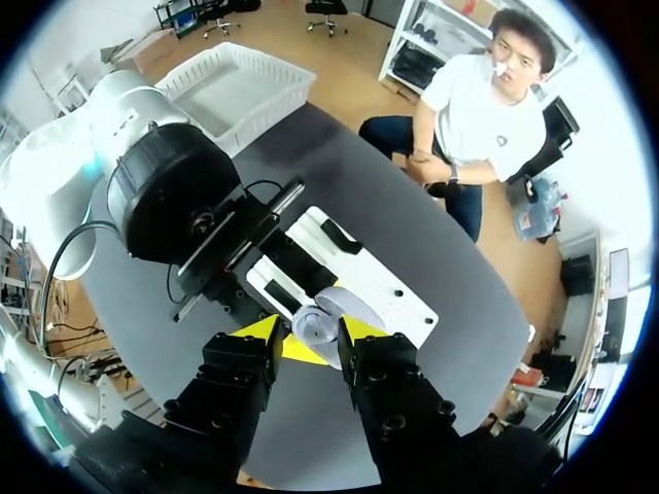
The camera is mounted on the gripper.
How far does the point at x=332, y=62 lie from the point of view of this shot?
Approx. 150.7 centimeters
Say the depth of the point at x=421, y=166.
Approx. 61.4 centimeters
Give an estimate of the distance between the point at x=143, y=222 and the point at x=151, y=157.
Approx. 2.6 centimeters
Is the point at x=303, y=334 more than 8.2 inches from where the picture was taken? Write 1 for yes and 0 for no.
0
